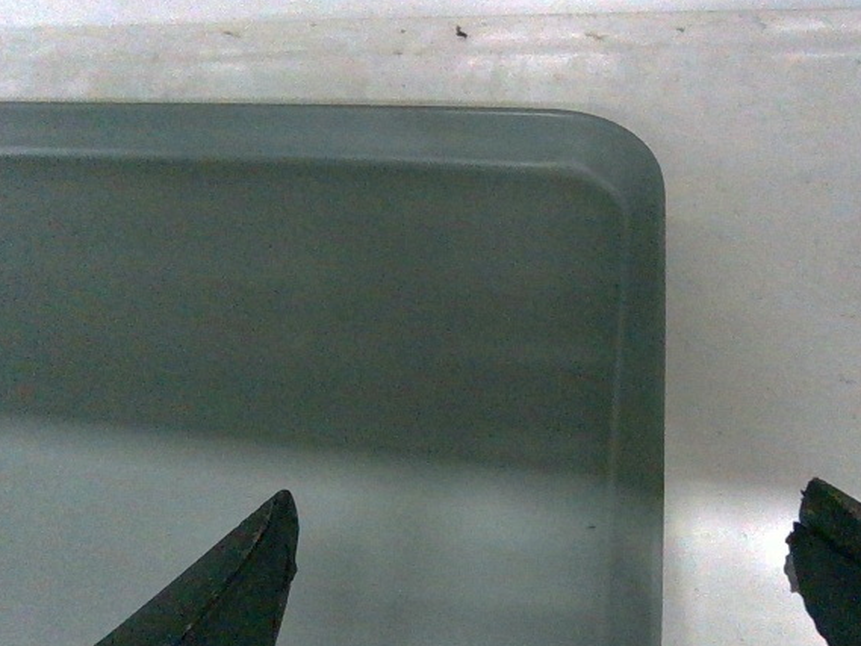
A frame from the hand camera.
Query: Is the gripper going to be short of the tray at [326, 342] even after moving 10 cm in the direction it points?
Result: no
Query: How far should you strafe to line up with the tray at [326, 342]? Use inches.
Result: left by 2.2 in
